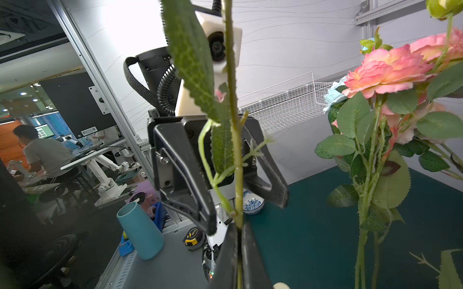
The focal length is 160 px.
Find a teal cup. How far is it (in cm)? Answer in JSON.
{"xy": [145, 236], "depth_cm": 61.9}
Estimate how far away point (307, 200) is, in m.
0.68
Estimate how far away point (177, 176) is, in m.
0.13
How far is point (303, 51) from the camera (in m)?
0.65
